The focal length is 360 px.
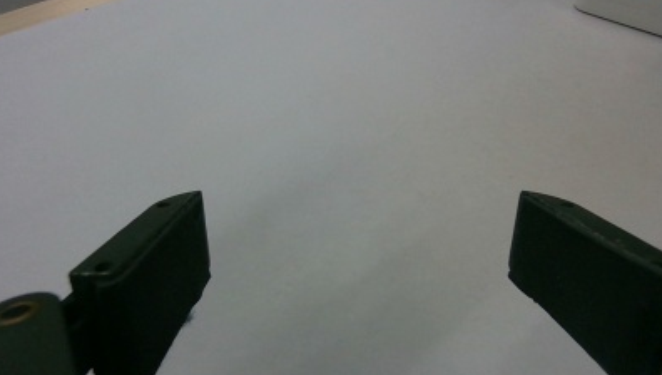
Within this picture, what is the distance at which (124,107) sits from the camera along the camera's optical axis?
0.838 feet

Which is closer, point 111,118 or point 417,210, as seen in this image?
point 417,210

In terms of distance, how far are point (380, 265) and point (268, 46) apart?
0.203m

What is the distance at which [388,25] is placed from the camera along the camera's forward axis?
30.1 centimetres

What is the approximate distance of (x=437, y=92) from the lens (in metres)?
0.252

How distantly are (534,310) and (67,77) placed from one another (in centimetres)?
34.7

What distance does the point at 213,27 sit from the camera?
1.018 feet

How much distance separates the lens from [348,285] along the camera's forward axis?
0.176 meters

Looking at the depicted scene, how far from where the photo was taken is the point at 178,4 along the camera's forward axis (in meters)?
0.336

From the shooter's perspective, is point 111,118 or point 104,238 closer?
point 104,238

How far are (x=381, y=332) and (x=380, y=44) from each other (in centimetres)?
21.8

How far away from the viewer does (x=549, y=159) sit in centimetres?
21.4

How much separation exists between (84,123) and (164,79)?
63mm

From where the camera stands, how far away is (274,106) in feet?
0.822

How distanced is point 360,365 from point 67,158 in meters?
0.217

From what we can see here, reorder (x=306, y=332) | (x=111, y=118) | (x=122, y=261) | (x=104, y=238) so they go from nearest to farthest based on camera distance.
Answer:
(x=122, y=261) → (x=306, y=332) → (x=104, y=238) → (x=111, y=118)

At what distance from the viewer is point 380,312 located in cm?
16.9

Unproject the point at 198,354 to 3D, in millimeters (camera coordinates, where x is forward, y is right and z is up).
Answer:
(161, -59, -74)

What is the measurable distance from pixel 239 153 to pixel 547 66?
22.9 cm

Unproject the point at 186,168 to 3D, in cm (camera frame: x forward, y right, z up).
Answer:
(22.2, -8.8, 1.2)

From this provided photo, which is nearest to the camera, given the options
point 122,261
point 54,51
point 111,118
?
point 122,261

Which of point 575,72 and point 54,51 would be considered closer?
point 575,72

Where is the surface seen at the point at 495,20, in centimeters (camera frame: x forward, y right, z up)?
(30.0, 13.8, 13.9)
